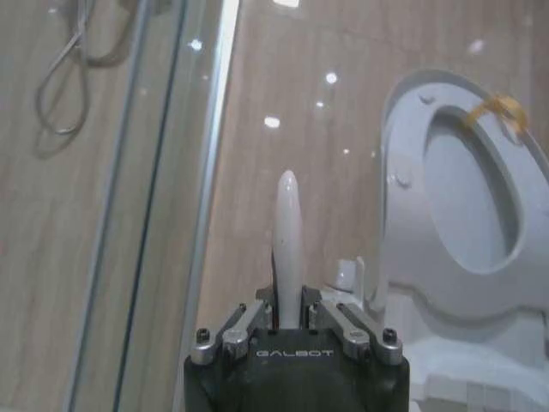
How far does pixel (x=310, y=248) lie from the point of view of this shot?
About 88.1 cm from the camera.
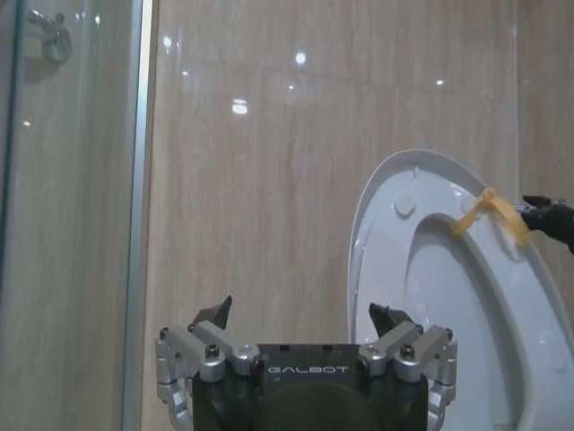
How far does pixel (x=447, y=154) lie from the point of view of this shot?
About 84.3 cm from the camera.
